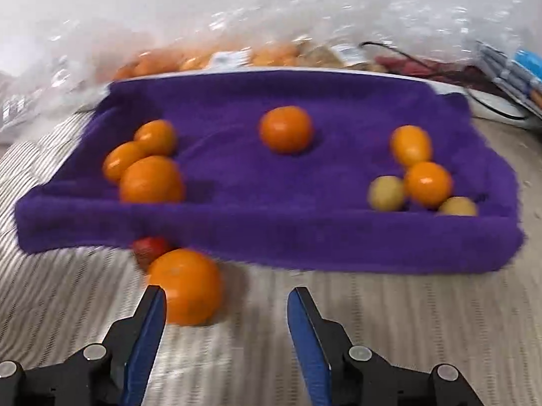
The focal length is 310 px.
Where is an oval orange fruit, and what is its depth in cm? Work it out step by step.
Pixel: (190, 278)
Endpoints: (171, 250), (205, 321)
Apparent span = √((205 − 171)² + (321 − 250)²) = 79 px
Physical span ≈ 4.0 cm
Depth = focal length × physical span / apparent span = 310 × 4.0 / 79 = 15.7 cm
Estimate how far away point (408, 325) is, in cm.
13.5
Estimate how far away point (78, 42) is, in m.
0.302
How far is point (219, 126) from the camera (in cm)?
28.5
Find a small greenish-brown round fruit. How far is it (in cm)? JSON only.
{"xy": [384, 197], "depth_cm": 17.5}
